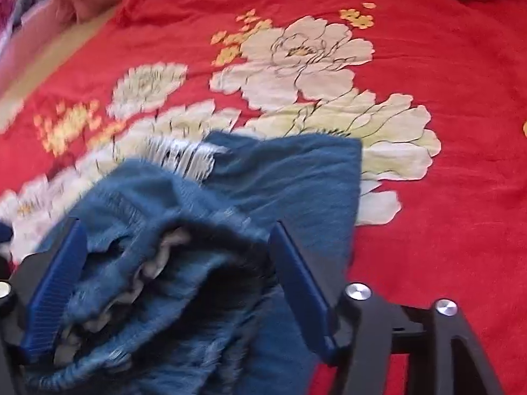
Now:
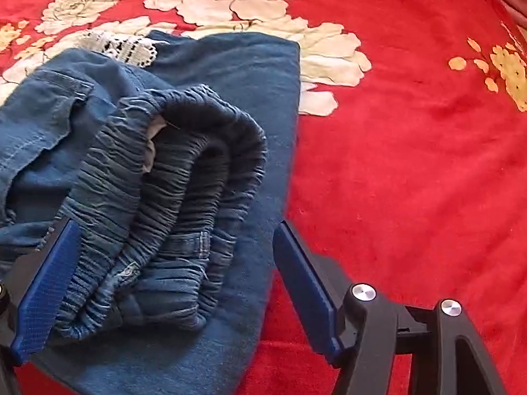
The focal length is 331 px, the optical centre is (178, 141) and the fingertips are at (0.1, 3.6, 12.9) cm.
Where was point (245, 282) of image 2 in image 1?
out of view
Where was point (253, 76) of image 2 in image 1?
[307, 191]
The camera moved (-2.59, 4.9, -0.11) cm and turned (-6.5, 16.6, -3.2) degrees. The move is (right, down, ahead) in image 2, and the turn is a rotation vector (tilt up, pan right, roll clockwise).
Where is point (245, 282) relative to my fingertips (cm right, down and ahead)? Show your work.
Same point in image 1: out of view, so can't triangulate
Depth ≈ 12.8 cm
Right of the camera ≈ 2.8 cm
Down from the camera ≈ 5.9 cm
From the fingertips = (right, down, depth) - fingertips = (2.8, 5.9, 12.8) - (0.1, 3.6, 12.9) = (2.7, 2.3, -0.1) cm
Would closing now pinch that exact spot? no
